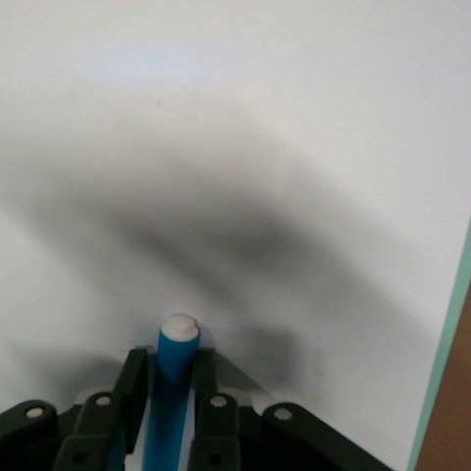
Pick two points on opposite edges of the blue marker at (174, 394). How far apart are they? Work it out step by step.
Actual span: about 1.5 cm
Endpoints: (153, 391), (189, 397)
Span in the image = sqrt((189 - 153)^2 + (397 - 391)^2) = 36 px
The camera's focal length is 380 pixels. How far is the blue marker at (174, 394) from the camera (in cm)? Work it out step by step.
Depth = focal length * actual span / span in the image = 380 * 1.5 / 36 = 15.8 cm
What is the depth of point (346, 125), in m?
0.142
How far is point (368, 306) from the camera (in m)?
0.154
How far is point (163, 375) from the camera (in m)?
0.154
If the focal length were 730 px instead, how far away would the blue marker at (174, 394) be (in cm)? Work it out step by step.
Depth = focal length * actual span / span in the image = 730 * 1.5 / 36 = 30.4 cm
